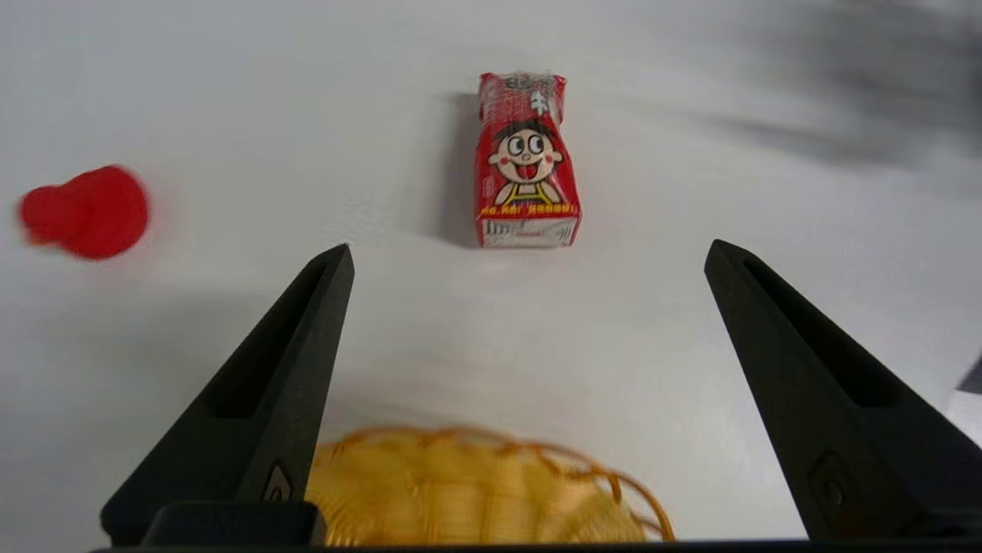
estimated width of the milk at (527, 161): 1.8 inches
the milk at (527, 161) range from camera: 9.0 inches
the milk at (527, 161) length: 3.5 inches
